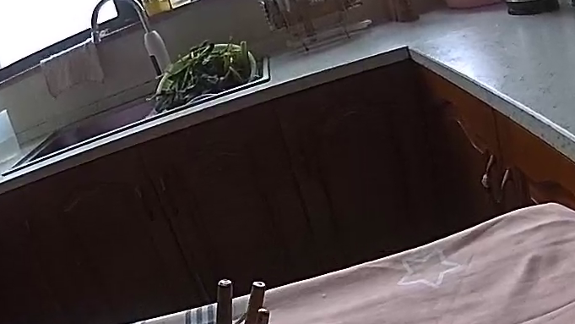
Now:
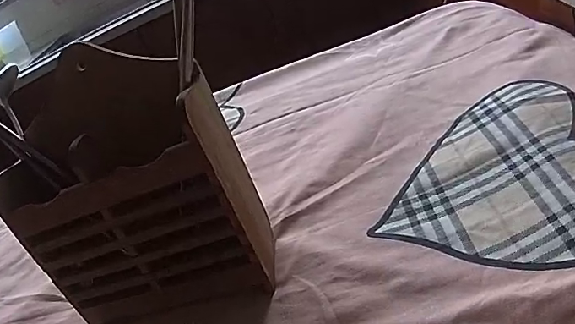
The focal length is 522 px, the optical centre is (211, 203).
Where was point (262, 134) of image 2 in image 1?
out of view
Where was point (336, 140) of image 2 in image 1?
out of view
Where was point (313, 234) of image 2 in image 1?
out of view
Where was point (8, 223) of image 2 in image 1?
out of view
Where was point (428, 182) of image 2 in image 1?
out of view
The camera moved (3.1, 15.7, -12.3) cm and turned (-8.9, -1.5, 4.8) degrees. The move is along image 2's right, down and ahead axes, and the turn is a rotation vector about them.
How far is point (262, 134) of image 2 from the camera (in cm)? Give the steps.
Same point in image 1: out of view, so can't triangulate
Depth by eye: about 51.5 cm
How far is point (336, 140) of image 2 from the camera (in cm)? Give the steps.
Same point in image 1: out of view, so can't triangulate
Depth by eye: about 43.8 cm
